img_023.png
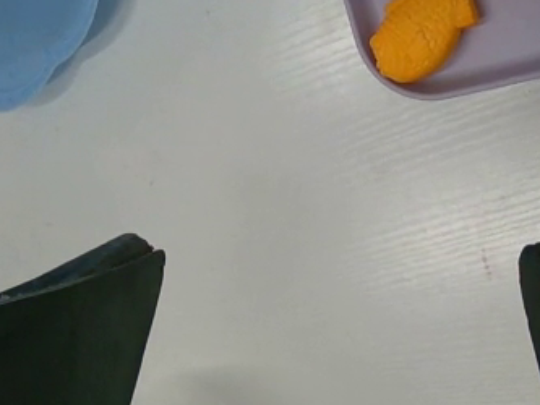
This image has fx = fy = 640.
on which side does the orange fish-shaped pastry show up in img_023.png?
right
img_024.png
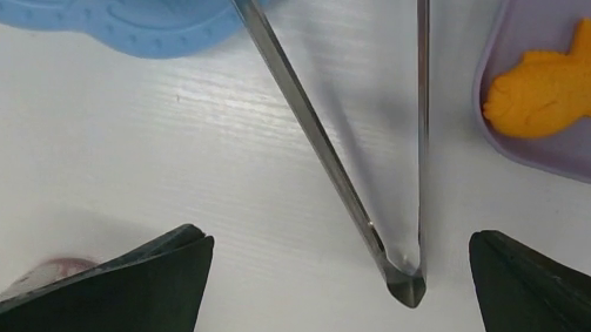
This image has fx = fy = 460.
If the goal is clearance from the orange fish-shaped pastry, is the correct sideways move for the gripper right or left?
left
